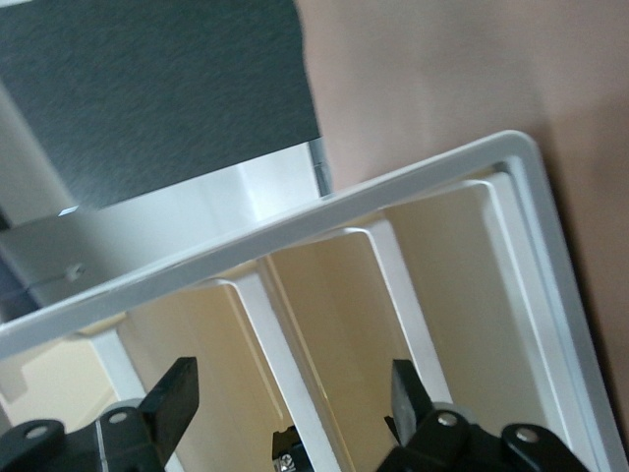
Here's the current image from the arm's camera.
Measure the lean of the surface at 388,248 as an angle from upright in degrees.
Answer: Approx. 3°
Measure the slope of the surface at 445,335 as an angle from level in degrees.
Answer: Approx. 51°
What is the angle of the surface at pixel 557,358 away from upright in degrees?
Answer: Approx. 40°
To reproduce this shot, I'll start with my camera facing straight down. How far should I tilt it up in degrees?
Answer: Approx. 82°
